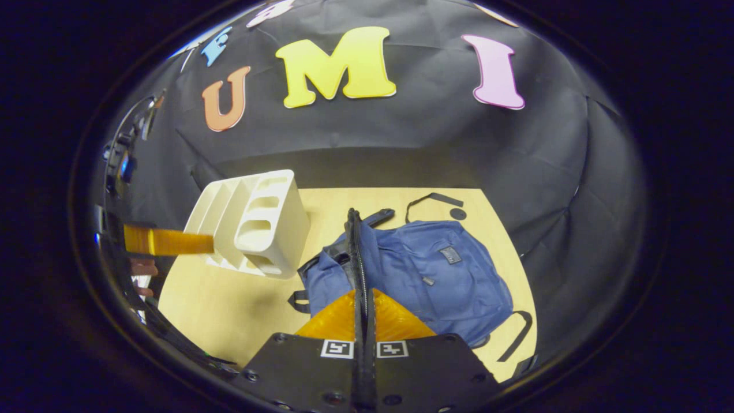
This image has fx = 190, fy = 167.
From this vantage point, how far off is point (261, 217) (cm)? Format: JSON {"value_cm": 39.1}
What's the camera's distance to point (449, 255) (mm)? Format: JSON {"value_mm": 363}
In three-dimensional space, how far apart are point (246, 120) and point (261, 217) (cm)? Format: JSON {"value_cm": 49.3}
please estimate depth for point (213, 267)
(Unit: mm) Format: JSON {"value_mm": 457}
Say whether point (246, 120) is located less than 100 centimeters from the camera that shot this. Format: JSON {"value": true}
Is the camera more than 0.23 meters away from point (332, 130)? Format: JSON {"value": true}
